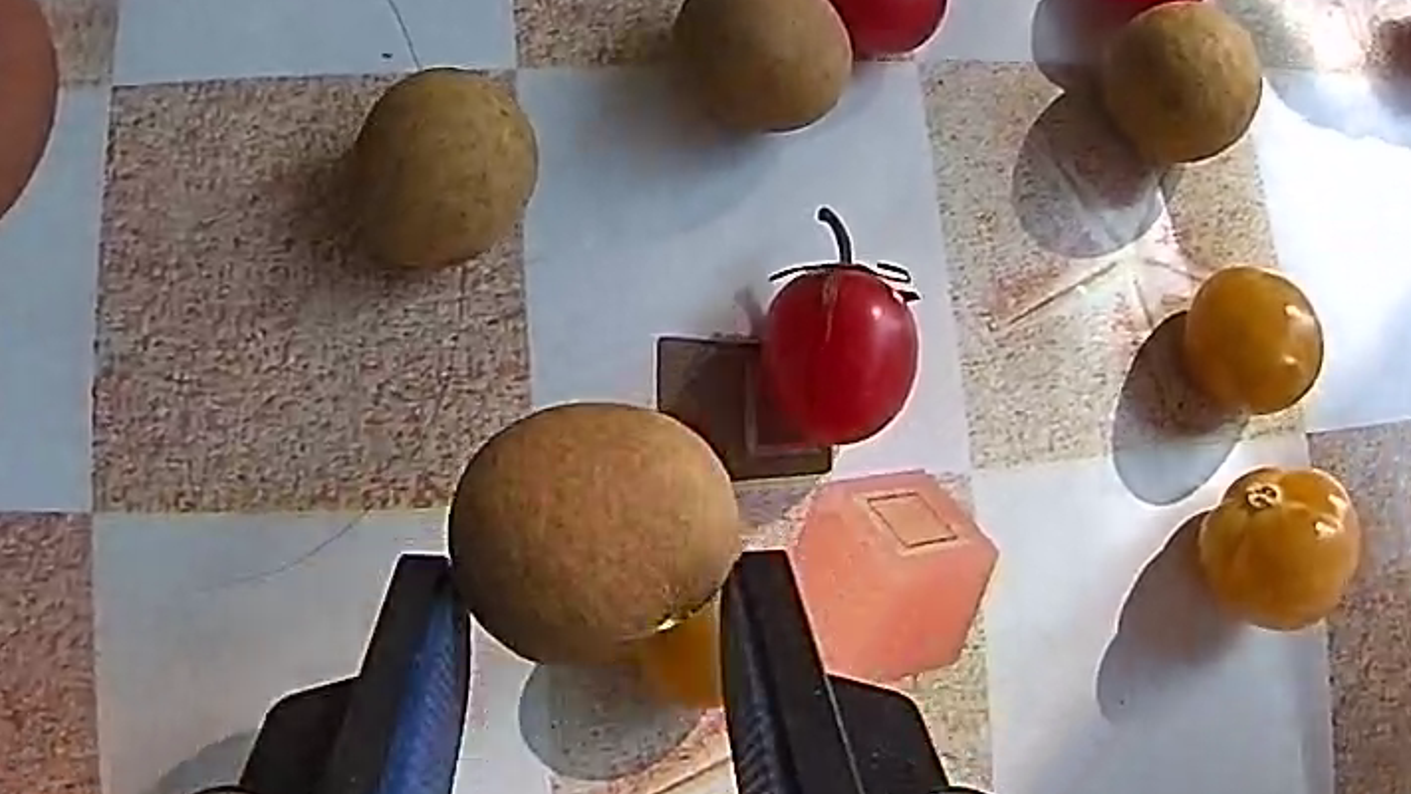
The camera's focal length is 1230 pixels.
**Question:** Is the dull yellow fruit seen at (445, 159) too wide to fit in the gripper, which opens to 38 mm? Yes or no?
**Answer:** no

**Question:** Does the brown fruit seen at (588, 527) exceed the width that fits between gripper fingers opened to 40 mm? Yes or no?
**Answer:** no

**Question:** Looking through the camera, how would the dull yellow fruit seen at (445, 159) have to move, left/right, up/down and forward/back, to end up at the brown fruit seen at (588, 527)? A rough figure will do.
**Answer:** right: 19 mm / down: 38 mm / back: 46 mm

